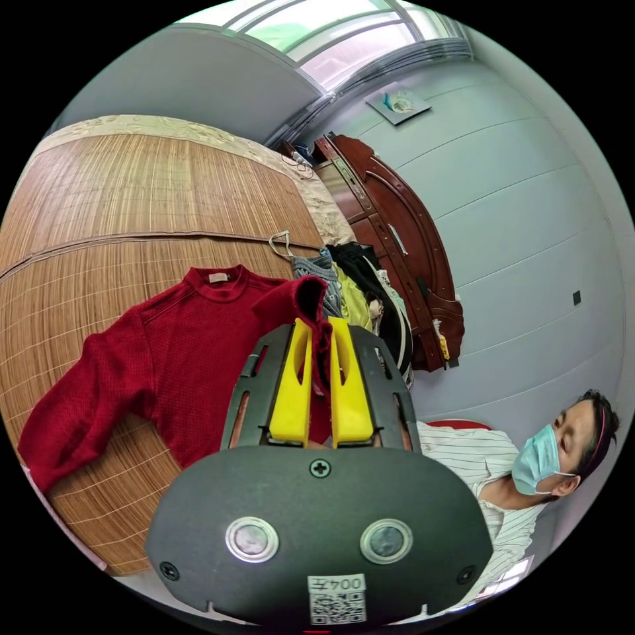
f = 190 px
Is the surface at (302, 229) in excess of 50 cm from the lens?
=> Yes
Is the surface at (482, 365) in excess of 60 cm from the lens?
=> Yes
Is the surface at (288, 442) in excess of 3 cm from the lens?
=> Yes
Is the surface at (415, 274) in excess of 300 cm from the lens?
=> No
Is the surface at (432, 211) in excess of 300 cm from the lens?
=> No
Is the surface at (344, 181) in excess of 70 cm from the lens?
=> Yes
